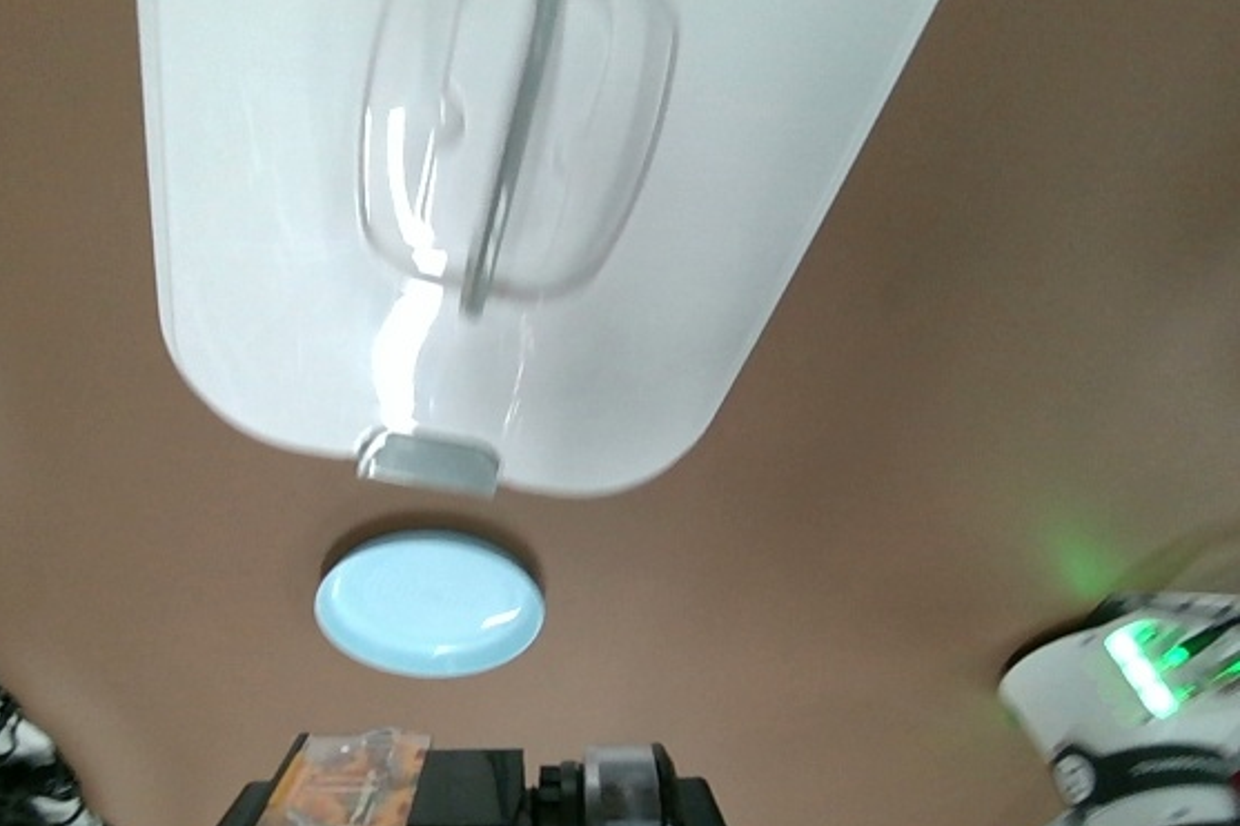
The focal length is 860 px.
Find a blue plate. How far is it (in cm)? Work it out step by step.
Pixel: (421, 604)
Opposite edges: (317, 604), (542, 604)
Apparent size = 542 - 317 = 225 px
Physical size ≈ 18.8 cm
Distance from the camera = focal length · physical size / apparent size = 860 · 18.8 / 225 = 71.9 cm
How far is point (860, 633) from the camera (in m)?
0.79
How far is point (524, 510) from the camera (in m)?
0.66
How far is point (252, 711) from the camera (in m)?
0.86
